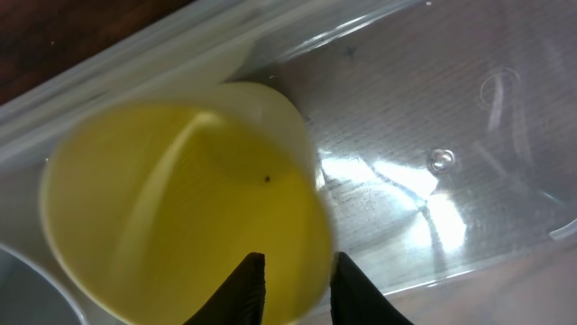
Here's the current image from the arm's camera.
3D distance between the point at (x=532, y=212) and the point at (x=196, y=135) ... 19.4 centimetres.
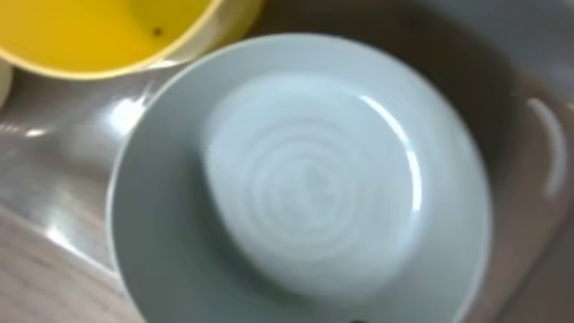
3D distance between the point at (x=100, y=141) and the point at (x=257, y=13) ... 8.2 centimetres.
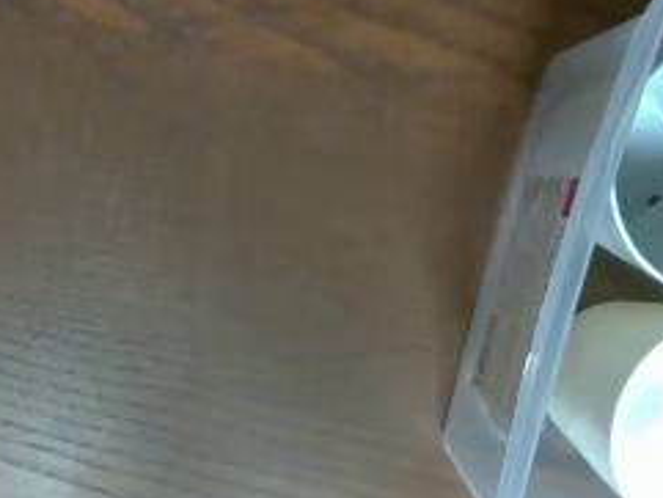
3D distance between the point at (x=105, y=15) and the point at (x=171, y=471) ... 17.9 centimetres.
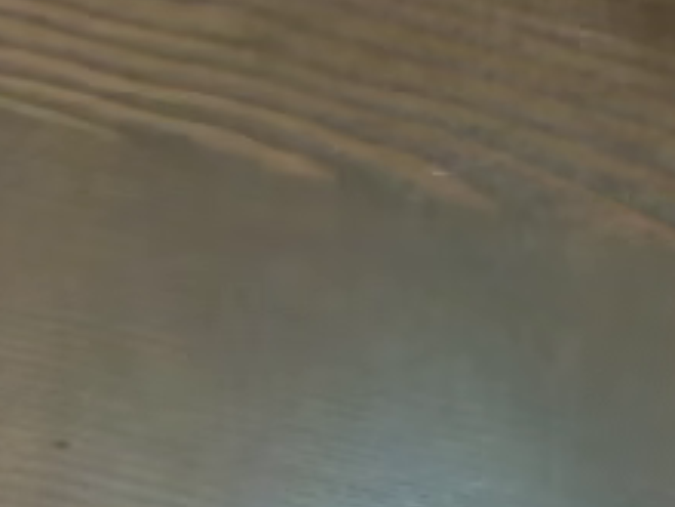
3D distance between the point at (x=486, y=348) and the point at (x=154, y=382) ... 12.0 centimetres.
